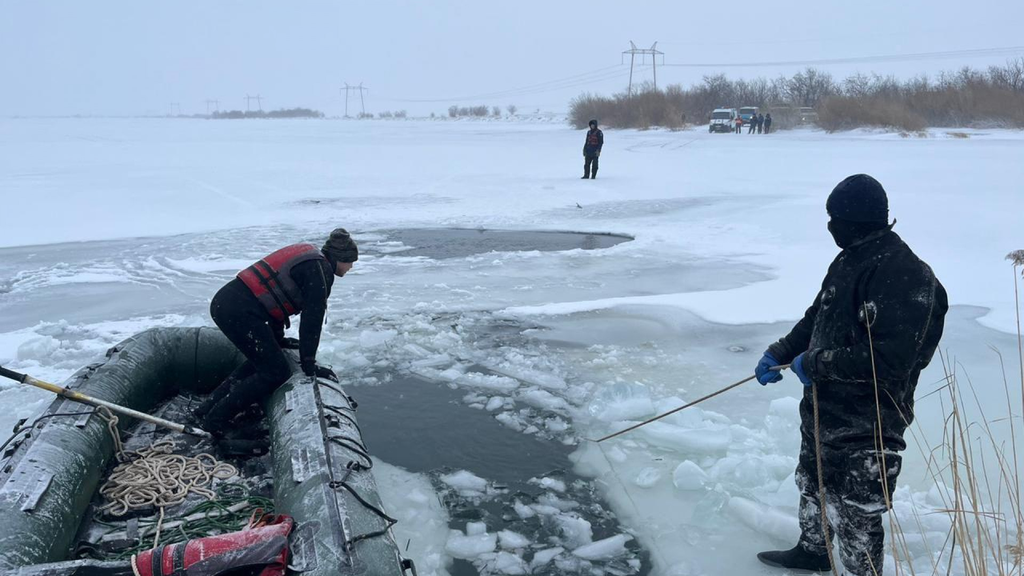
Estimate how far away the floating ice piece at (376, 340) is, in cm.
595.7
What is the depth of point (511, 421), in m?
4.58
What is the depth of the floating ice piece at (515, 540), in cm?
337.7
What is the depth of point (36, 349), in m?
5.52
